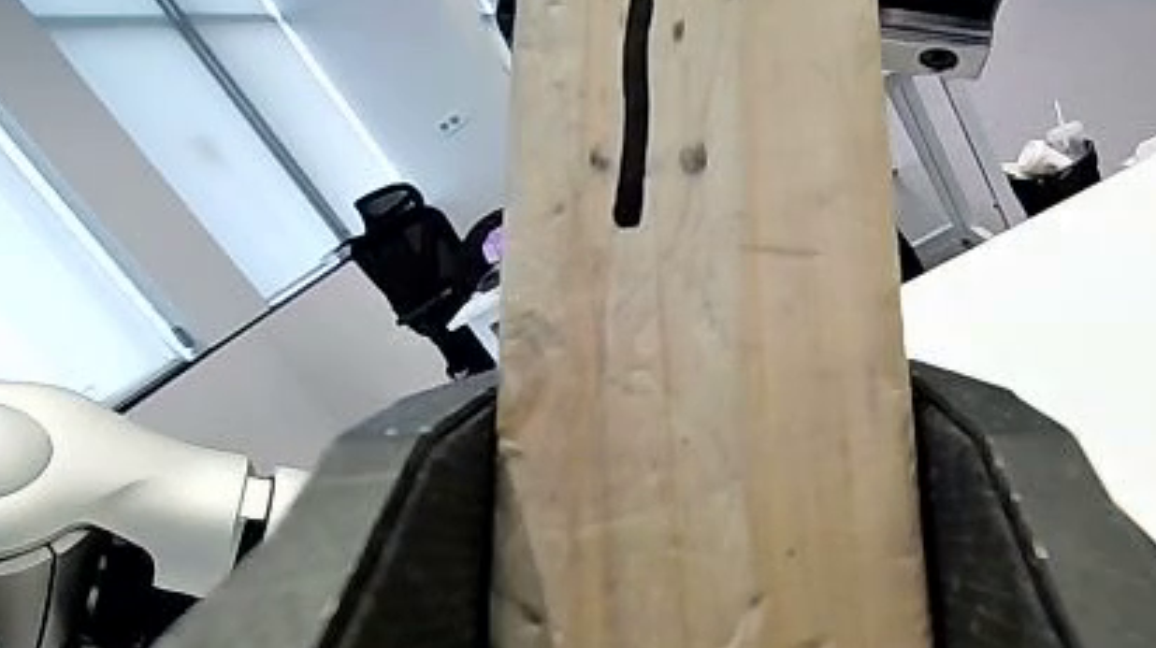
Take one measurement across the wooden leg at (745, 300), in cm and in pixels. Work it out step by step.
True size ≈ 3.5 cm
Opposite edges: (506, 300), (896, 300)
Apparent size = 896 − 506 = 390 px
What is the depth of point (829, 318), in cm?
7.5
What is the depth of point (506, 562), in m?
0.07
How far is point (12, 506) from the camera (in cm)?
25.4
